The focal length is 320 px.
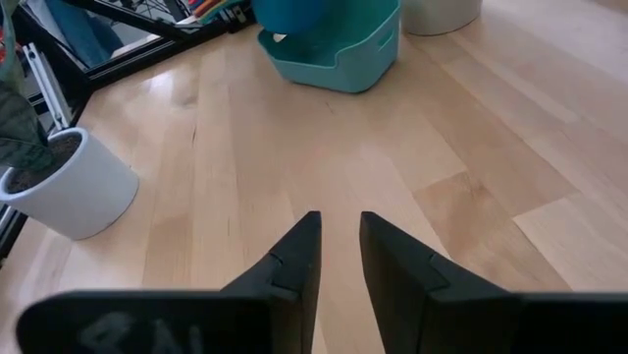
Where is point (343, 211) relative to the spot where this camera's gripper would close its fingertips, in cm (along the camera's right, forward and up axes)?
(1.4, 14.2, -0.8)

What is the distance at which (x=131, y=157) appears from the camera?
0.41 metres

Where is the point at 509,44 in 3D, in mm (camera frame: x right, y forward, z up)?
(200, 320, 134)

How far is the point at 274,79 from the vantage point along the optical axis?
0.42 meters

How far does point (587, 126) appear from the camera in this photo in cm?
23.2

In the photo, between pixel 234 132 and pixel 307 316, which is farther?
pixel 234 132

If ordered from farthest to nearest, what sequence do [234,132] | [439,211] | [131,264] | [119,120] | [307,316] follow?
[119,120], [234,132], [131,264], [439,211], [307,316]

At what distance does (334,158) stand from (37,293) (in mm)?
304

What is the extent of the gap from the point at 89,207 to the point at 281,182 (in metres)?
0.19

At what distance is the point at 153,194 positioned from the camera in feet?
1.12

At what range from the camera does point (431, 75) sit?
0.33 m

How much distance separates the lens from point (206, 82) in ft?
1.59

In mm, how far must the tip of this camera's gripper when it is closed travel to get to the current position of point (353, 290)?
113

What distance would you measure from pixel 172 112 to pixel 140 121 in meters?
0.05

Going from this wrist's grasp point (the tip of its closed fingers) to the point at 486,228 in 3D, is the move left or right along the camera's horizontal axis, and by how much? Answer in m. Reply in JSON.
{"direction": "right", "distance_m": 0.102}

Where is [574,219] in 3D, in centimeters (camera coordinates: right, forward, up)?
(16.0, 19.3, -2.6)

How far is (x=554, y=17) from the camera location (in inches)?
12.86

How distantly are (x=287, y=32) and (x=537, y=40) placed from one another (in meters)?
0.25

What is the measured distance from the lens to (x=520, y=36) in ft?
1.06

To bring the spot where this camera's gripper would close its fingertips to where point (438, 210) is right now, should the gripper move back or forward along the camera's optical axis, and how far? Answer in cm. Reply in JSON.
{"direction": "forward", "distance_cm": 11.6}

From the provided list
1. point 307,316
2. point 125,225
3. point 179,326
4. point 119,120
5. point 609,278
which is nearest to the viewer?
point 179,326

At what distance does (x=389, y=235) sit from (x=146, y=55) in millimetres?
650

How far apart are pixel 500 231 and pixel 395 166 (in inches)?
3.58

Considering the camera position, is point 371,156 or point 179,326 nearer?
point 179,326

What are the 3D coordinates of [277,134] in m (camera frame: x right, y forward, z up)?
(-0.037, 0.342, 0.046)

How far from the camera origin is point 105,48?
25.87 inches

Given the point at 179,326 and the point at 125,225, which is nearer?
the point at 179,326
